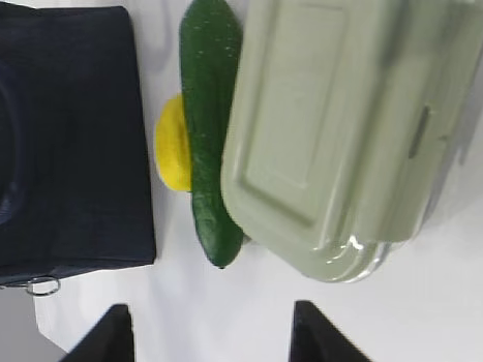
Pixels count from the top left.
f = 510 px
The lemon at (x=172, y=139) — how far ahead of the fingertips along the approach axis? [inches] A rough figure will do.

The lemon at (x=172, y=139) is 9 in ahead.

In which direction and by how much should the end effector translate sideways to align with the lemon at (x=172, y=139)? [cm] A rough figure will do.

2 cm left, approximately.

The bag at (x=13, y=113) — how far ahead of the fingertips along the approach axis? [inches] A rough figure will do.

It's 10 in.

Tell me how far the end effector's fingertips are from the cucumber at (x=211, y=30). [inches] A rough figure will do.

approx 10 in

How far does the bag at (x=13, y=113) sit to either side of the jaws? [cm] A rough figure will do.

12 cm left, roughly.

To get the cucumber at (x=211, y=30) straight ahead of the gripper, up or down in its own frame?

You'd move up.

